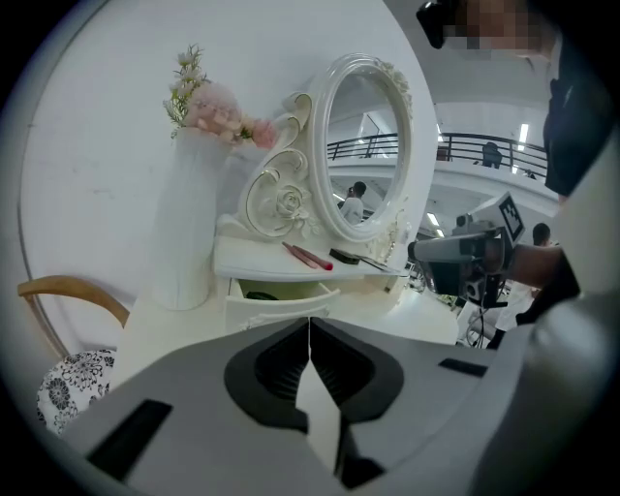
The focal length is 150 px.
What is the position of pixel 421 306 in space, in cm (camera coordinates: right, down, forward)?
(45.8, 24.0, 48.4)

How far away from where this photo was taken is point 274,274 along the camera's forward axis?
185 mm

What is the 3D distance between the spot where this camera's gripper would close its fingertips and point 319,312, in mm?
97

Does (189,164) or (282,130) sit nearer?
(189,164)

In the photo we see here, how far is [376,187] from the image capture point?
377.0cm

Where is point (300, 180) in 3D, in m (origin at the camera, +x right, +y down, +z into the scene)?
(-0.017, -0.145, 0.301)

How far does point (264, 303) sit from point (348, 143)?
5359 mm

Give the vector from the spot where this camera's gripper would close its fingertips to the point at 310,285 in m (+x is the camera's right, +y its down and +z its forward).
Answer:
(-0.005, 0.014, 0.146)

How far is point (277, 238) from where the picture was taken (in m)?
0.313

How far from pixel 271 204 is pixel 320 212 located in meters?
0.130

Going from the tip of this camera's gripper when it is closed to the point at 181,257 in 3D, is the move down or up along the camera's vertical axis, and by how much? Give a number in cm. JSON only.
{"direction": "up", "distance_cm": 4.1}

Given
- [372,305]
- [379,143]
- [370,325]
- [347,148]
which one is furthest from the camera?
[347,148]

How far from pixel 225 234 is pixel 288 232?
13.1cm

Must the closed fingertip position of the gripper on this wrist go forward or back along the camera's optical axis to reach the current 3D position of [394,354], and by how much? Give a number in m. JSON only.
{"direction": "back", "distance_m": 0.059}

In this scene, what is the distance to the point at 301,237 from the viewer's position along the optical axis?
35.4 centimetres

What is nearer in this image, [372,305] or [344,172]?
[372,305]

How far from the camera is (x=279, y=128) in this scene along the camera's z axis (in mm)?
241

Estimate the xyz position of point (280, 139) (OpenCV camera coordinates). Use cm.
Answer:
(-5.6, -21.4, 24.8)

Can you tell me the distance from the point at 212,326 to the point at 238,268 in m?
0.099

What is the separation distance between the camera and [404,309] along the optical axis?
420mm

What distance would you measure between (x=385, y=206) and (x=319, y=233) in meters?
0.374

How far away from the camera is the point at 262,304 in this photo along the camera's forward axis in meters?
0.143

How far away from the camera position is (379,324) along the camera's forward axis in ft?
1.013

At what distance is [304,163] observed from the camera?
28.1 cm

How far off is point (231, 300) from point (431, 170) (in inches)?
55.33

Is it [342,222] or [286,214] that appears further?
[342,222]

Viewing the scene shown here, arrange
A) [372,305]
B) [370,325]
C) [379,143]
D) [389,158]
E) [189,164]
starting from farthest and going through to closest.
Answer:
[379,143], [389,158], [372,305], [370,325], [189,164]
